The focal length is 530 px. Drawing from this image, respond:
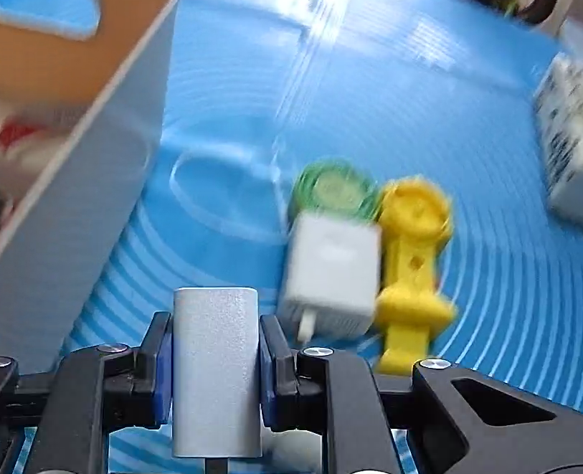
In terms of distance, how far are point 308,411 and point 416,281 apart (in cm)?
18.2

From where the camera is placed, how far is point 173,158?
30.8cm

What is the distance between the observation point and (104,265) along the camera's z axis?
258mm

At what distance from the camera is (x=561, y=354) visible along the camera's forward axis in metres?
0.281

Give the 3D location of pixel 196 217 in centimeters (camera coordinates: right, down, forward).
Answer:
(-5.1, -1.0, 28.7)

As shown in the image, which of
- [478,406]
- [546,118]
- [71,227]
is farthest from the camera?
[546,118]

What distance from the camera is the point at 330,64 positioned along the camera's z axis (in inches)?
15.37

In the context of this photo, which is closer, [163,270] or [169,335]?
[169,335]

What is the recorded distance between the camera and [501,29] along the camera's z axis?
0.491 meters

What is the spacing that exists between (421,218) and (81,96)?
0.208m

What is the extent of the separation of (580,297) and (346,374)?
0.919 ft

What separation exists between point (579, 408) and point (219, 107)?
0.290 m

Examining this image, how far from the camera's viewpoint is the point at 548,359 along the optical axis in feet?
0.909

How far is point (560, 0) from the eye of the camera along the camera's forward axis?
4.155ft

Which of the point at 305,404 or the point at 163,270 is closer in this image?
the point at 305,404

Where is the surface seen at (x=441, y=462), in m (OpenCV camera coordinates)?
(0.024, 0.034, 0.075)

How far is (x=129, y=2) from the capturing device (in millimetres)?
245

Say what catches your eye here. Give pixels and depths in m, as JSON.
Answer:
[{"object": "silver rectangular block", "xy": [216, 370], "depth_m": 0.118}, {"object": "blue mat", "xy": [471, 105], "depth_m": 0.397}, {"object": "white charger plug", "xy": [333, 273], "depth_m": 0.252}, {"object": "green round lid", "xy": [333, 191], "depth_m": 0.292}]
